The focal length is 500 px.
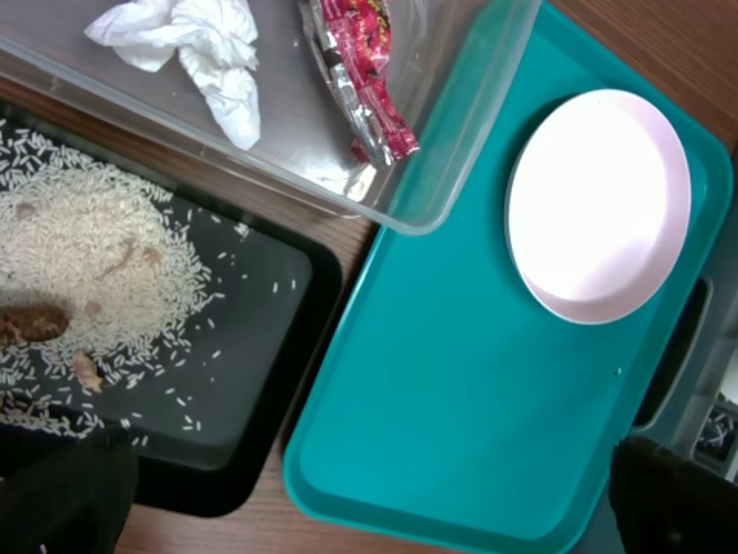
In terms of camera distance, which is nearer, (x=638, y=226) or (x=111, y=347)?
(x=111, y=347)

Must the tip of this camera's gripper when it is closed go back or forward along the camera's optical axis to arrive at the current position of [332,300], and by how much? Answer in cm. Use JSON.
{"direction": "forward", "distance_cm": 24.6}

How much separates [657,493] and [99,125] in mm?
316

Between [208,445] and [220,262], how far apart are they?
0.12 m

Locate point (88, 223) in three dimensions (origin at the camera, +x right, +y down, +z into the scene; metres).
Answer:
(-0.163, -0.031, 0.291)

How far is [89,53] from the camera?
11.07 inches

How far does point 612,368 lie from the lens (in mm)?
452

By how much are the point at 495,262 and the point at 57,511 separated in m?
0.35

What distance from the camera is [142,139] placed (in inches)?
11.71

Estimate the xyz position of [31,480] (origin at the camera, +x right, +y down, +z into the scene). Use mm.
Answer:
(-47, 29, 70)

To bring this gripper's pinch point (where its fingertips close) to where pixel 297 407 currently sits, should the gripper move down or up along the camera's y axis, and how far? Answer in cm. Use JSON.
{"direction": "down", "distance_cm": 5.7}

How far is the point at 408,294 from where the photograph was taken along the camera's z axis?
37.2 centimetres

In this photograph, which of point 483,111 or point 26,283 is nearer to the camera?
point 483,111

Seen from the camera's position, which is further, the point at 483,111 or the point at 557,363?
the point at 557,363

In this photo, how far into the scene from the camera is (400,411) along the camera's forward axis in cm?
38.4

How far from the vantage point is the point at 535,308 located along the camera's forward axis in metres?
0.41

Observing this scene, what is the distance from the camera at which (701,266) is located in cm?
45.5

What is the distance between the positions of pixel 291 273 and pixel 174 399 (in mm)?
112

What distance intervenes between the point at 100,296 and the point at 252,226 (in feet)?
0.33

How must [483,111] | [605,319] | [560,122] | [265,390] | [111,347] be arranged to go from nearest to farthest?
[483,111], [111,347], [265,390], [560,122], [605,319]

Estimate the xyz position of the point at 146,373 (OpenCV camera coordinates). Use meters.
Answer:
(-0.141, 0.061, 0.317)

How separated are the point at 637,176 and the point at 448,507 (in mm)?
323

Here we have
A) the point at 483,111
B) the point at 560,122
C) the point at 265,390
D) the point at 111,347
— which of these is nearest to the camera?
the point at 483,111

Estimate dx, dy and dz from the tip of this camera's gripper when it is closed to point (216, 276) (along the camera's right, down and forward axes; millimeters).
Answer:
(-99, -34, 227)

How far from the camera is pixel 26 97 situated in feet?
0.90

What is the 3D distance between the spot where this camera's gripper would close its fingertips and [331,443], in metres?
0.29

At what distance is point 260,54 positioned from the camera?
0.31 m
